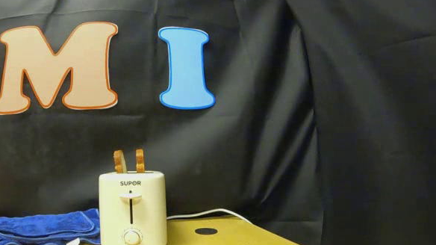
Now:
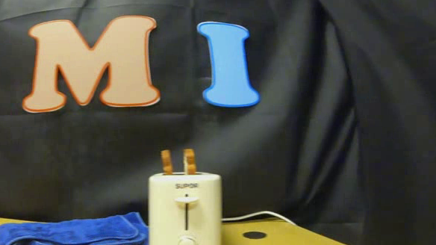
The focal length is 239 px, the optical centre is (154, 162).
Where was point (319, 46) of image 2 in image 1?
[282, 50]
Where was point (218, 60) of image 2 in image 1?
[176, 64]
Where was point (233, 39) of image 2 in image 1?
[192, 44]
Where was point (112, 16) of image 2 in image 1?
[77, 22]
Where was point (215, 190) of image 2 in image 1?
[158, 188]
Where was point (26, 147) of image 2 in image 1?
out of view
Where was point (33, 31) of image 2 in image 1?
[3, 37]
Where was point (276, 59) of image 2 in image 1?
[236, 62]
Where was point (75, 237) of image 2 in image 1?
[35, 230]
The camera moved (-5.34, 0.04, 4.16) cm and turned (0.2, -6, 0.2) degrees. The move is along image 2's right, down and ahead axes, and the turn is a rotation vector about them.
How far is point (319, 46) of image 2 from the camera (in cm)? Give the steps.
Same point in image 1: (282, 50)
Lens distortion: too large to triangulate
Depth by eye ≈ 61.4 cm
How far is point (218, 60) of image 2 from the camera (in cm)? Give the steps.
Same point in image 1: (176, 64)
Lens distortion: too large to triangulate
Depth by eye ≈ 63.9 cm
